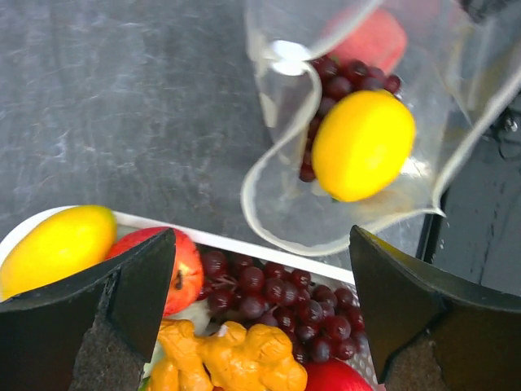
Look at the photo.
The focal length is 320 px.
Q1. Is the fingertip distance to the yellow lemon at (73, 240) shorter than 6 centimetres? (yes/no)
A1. No

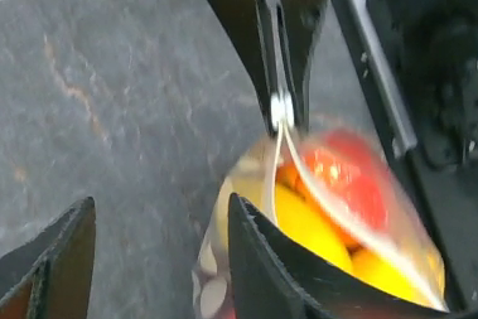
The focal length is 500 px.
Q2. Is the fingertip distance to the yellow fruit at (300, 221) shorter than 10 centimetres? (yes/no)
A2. No

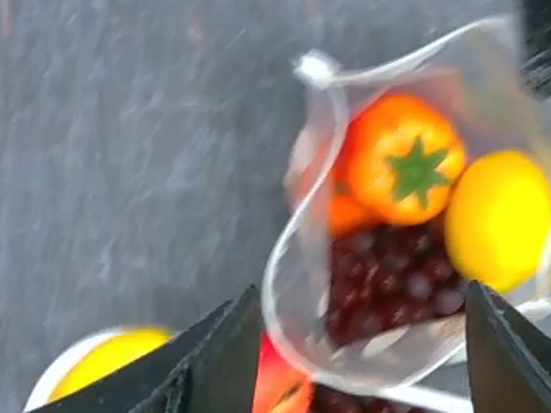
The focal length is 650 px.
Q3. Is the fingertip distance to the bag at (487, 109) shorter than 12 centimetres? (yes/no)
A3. No

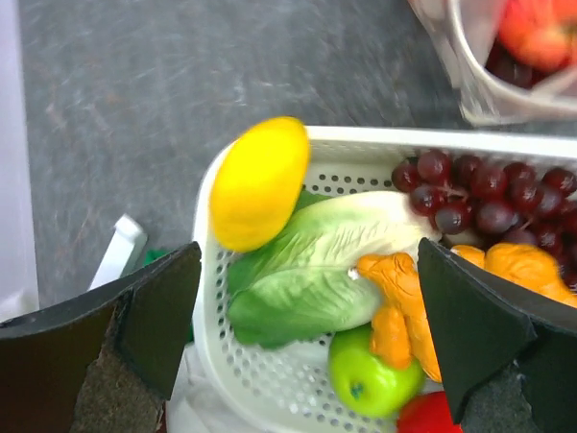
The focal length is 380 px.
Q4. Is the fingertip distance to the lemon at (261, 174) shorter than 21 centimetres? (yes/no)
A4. Yes

